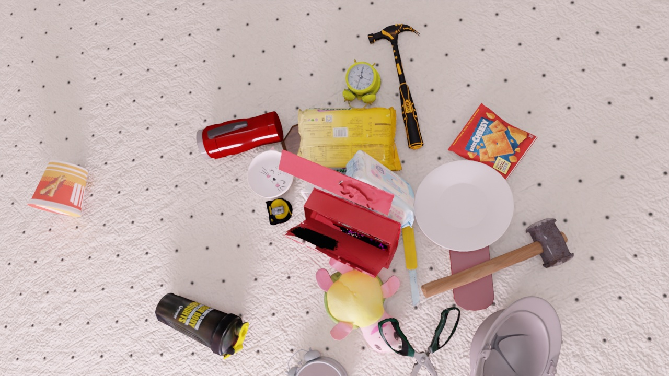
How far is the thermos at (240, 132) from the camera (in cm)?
116.8
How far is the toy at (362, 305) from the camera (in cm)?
105.3
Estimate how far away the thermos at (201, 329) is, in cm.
112.2
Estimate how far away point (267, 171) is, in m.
1.137
